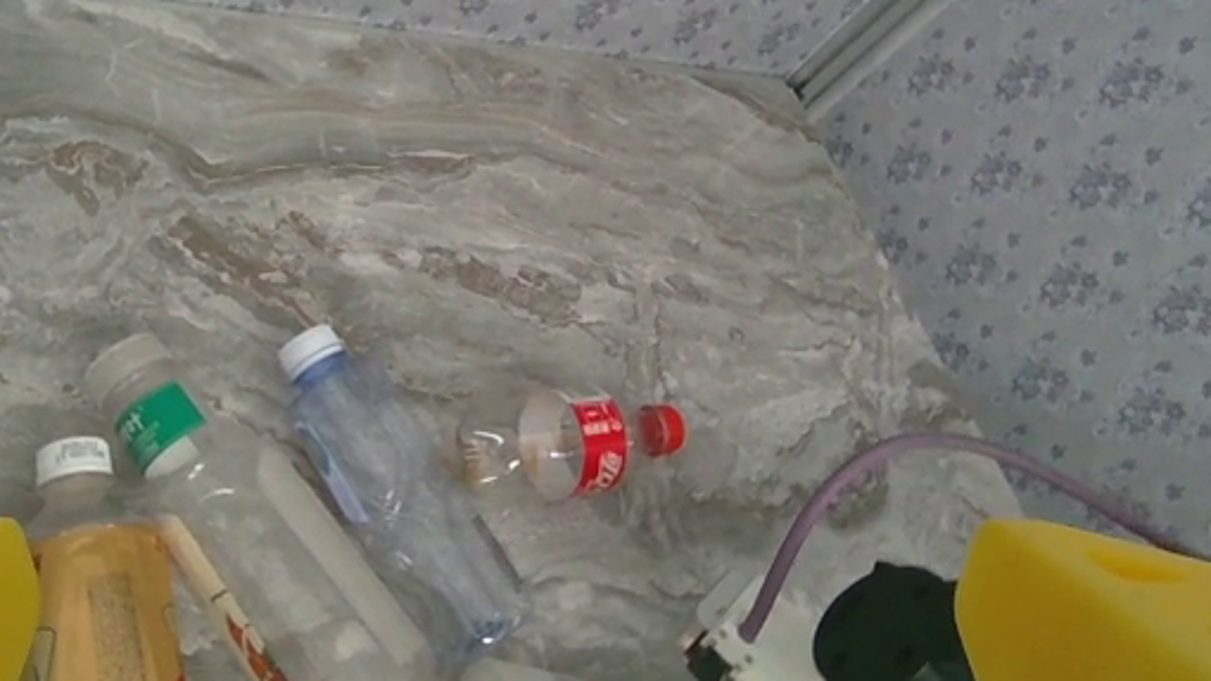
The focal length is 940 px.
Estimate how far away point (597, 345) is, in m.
0.630
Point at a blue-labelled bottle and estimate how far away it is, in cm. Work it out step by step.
Location: (414, 518)
Opposite edges: (294, 341), (498, 641)
Size in the image = √((498 - 294)² + (641 - 341)²) = 363 px
Actual size ≈ 18.1 cm
Depth = focal length × actual size / size in the image = 940 × 18.1 / 363 = 46.9 cm
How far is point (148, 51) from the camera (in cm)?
59.0
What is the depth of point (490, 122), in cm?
70.4
